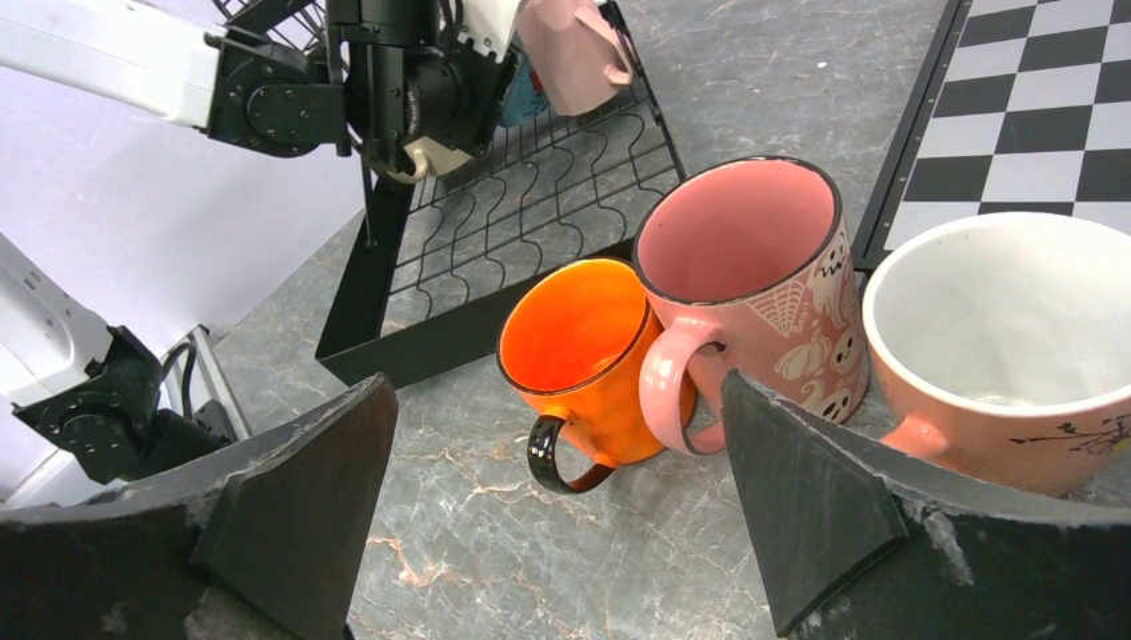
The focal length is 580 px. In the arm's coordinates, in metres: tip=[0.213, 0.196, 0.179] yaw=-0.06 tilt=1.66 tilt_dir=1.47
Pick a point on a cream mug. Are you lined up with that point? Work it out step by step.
Cream mug: pixel (999, 296)
Going straight down, the gripper lands at: (726, 599)
Error right in the picture ≈ 0.138 m
Error up in the picture ≈ 0.068 m
Picture right, in the arm's axes = (cos(yaw), sin(yaw)) = (cos(-0.06), sin(-0.06)) = (0.998, -0.060)
Picture up, in the arm's axes = (-sin(yaw), cos(yaw)) = (0.060, 0.998)
Move = error right · picture right + error up · picture up = 0.138 · (0.998, -0.060) + 0.068 · (0.060, 0.998) = (0.142, 0.060) m
Goal = tip + move = (0.213, 0.196) + (0.142, 0.060) = (0.355, 0.256) m
Length of the move = √(0.142² + 0.060²) = 0.154 m
Lined up (within 0.02 m)? 0.154 ≥ 0.02, so no
